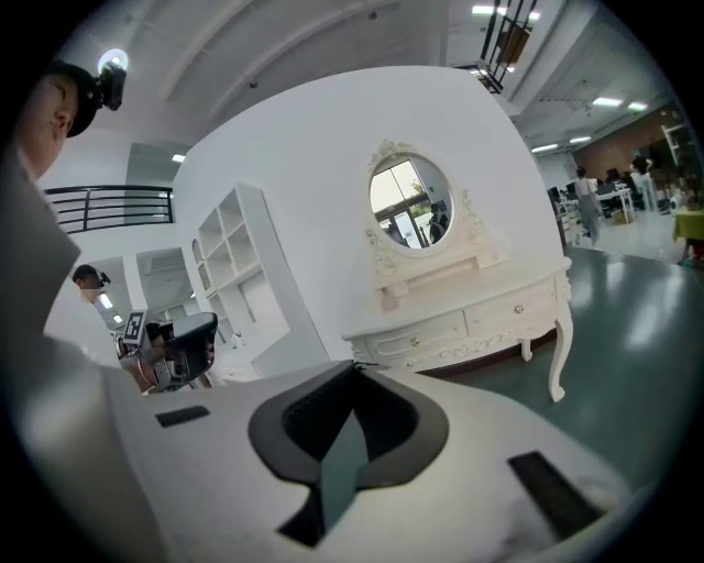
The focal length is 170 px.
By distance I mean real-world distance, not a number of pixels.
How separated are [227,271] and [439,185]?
189.3 cm

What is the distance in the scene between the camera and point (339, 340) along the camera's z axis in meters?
1.23

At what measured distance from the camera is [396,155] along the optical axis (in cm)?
82.0

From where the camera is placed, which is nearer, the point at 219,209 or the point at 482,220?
the point at 482,220

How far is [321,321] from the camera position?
4.106 feet

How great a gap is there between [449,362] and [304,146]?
5.074 feet

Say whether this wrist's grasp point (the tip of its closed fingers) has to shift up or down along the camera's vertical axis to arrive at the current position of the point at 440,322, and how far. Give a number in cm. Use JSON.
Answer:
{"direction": "down", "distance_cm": 10.4}

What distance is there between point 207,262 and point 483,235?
2117mm

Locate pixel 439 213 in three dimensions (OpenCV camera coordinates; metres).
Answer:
(0.484, -0.369, 0.833)

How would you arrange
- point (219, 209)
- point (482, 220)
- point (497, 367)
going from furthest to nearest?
point (219, 209) → point (497, 367) → point (482, 220)

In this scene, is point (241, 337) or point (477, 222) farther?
point (241, 337)

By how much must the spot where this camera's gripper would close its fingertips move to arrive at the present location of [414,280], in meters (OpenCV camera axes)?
(0.338, -0.045, 0.762)

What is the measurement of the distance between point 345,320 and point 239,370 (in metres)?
0.76

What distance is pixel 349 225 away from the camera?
100.6 cm

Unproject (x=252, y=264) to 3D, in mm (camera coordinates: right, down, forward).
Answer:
(-695, -104, 1040)

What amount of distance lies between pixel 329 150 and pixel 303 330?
50.29 inches

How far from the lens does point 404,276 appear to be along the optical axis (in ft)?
3.10

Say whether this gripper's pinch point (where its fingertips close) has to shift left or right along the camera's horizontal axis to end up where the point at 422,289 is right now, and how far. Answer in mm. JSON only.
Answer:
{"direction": "right", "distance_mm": 364}

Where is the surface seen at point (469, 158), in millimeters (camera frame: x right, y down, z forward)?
(646, -673, 688)

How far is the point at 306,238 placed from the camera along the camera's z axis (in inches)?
44.95

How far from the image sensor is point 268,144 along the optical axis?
3.533 feet

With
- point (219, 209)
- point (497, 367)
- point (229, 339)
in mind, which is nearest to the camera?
point (497, 367)

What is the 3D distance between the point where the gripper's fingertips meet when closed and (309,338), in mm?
1208

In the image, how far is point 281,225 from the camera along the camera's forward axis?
47.54 inches

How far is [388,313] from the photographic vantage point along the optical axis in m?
0.70

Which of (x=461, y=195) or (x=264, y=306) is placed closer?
(x=461, y=195)

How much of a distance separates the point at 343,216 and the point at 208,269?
133.3 cm
